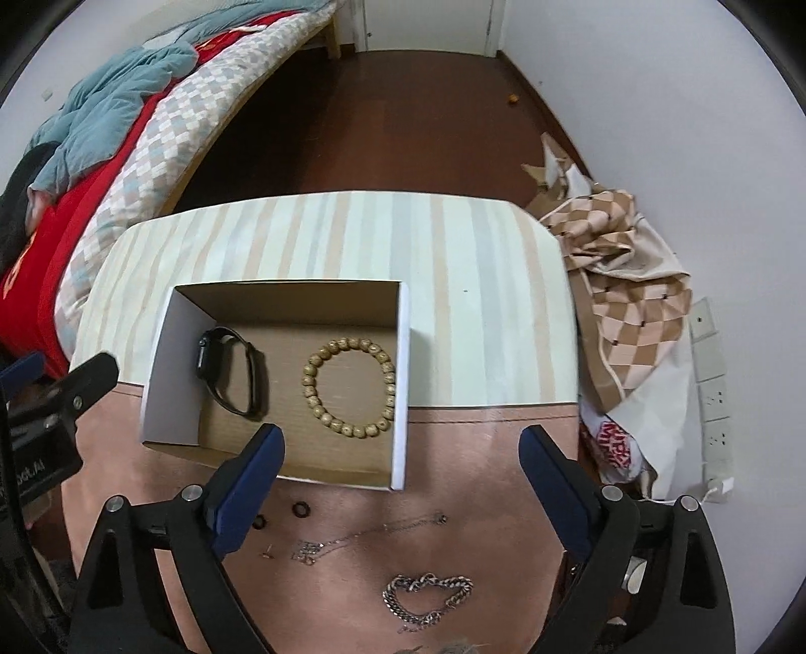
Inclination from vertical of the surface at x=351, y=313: 4 deg
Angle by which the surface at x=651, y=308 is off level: 43 deg
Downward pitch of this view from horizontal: 69 deg
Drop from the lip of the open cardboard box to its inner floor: 7 cm
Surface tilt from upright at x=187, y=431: 1 deg
